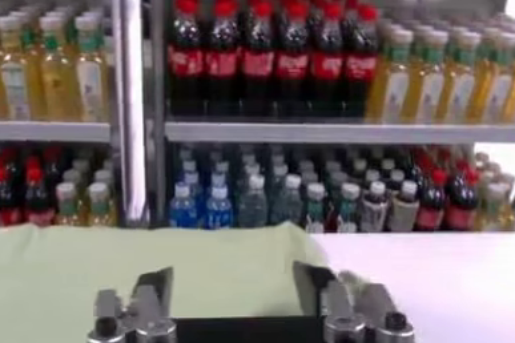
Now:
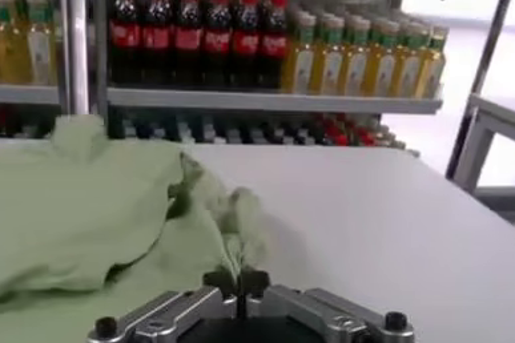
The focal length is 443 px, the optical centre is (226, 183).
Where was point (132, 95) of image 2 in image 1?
[192, 129]
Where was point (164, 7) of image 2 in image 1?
[230, 27]
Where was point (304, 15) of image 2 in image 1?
[397, 30]
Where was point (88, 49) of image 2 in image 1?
[144, 78]
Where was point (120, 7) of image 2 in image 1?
[180, 29]
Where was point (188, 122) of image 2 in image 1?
[255, 155]
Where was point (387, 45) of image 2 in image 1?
[502, 62]
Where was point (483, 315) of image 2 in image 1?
out of view
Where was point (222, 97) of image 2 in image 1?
[298, 130]
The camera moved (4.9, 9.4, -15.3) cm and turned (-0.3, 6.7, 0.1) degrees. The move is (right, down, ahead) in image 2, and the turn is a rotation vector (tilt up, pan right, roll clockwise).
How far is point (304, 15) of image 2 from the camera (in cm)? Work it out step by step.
Same point in image 1: (397, 30)
Lens distortion: small
Corrected for the turn = (397, 30) rotated by (0.3, -6.7, -0.1) degrees = (340, 33)
Parallax in x = 340 - 304 = 36 px
Pixels from centre = 340 - 226 = 114 px
Depth = (focal length * move right - pixels from centre * move ahead) / parallax = (443 * 4.9 - 114 * (-15.3)) / 36 = (2170.7 - (-1744.2)) / 36 = 3914.9 / 36 = 108.7 cm
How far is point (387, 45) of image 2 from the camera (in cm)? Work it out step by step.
Same point in image 1: (502, 62)
Lens distortion: small
Corrected for the turn = (502, 62) rotated by (0.3, -6.7, -0.1) degrees = (435, 67)
Parallax in x = 435 - 387 = 48 px
Pixels from centre = 435 - 226 = 209 px
Depth = (focal length * move right - pixels from centre * move ahead) / parallax = (443 * 4.9 - 209 * (-15.3)) / 48 = (2170.7 - (-3197.7)) / 48 = 5368.4 / 48 = 111.8 cm
